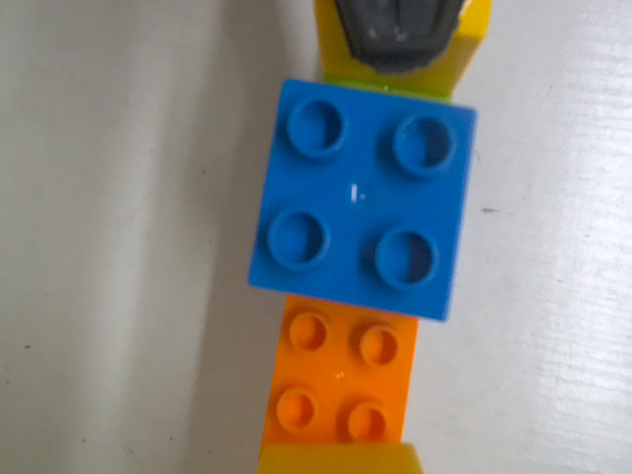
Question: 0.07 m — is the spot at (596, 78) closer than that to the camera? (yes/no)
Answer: no

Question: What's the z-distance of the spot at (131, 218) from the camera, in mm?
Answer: Depth: 180 mm.

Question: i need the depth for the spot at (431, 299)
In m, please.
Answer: Roughly 0.089 m from the viewpoint.

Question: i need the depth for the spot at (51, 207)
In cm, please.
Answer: The spot at (51, 207) sits about 18.3 cm away.

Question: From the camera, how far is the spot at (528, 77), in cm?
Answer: 16.6 cm from the camera.

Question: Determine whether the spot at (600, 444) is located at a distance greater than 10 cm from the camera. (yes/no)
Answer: yes

